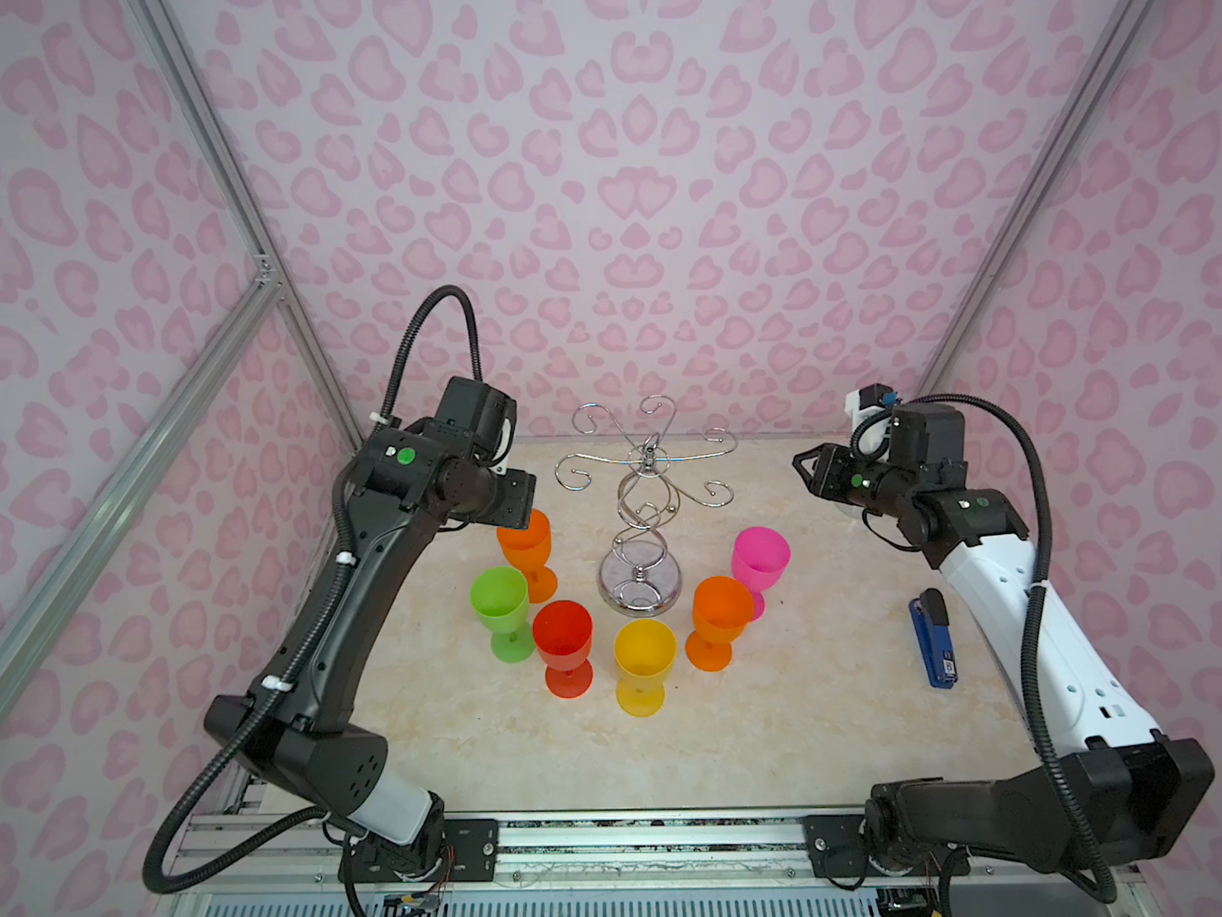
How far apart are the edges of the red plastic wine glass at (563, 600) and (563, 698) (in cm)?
19.3
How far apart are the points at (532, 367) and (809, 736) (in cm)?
80.0
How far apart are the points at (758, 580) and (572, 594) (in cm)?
31.8
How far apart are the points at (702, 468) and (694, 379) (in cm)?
18.0
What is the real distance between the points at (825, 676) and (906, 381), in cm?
63.0
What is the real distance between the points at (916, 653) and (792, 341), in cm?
58.8
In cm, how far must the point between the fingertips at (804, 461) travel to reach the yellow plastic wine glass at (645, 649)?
34.4
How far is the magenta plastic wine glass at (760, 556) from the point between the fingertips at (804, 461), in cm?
18.5
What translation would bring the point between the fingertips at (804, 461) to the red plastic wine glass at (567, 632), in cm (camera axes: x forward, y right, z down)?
1.0, -32.7, 23.6
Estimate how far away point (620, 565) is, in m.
0.979
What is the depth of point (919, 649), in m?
0.931
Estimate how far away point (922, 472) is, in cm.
56.9
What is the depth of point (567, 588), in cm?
100.3
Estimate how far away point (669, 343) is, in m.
1.086
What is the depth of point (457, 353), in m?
1.100
